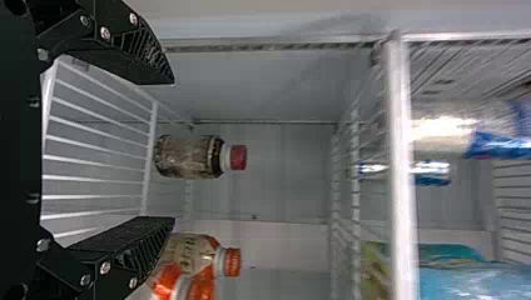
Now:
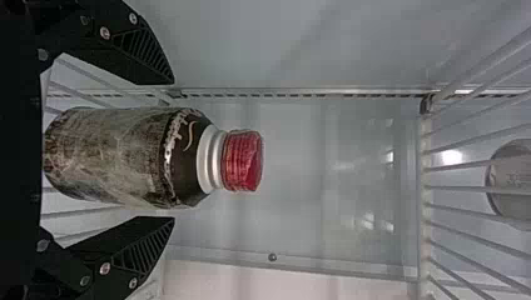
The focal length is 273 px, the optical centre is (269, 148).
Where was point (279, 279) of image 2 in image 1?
[258, 226]
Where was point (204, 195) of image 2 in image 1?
[222, 172]
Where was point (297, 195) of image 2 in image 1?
[268, 180]
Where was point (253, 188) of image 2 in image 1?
[244, 169]
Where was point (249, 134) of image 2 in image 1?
[242, 146]
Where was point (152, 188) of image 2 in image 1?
[202, 168]
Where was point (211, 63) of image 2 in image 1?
[221, 110]
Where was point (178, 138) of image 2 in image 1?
[213, 148]
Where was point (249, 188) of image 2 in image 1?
[242, 169]
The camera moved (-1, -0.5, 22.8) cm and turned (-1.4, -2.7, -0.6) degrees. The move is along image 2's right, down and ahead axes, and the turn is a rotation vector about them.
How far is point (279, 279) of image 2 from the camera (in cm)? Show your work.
In image 1: (258, 226)
Lens distortion: small
With the camera's turn undone = (258, 226) rotated by (1.4, 2.7, 0.6) degrees = (270, 219)
Parallax in y = 219 - 279 = -60 px
Pixels from centre = 219 - 148 = 71 px
Depth = (focal length * move down - pixels from centre * move ahead) / parallax = (273 * (-0.5) - 71 * 22.8) / (-60) = (-136.5 - 1618.8) / (-60) = -1755.3 / (-60) = 29.3 cm
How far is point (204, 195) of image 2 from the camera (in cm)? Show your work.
In image 1: (222, 172)
Lens distortion: small
With the camera's turn undone = (222, 172) rotated by (1.4, 2.7, 0.6) degrees = (235, 165)
Parallax in x = 235 - 204 = 31 px
Pixels from centre = 235 - 269 = -34 px
Depth = (focal length * move right - pixels from centre * move ahead) / parallax = (273 * (-1) - (-34) * 22.8) / 31 = (-273 - (-775.2)) / 31 = 502.2 / 31 = 16.2 cm
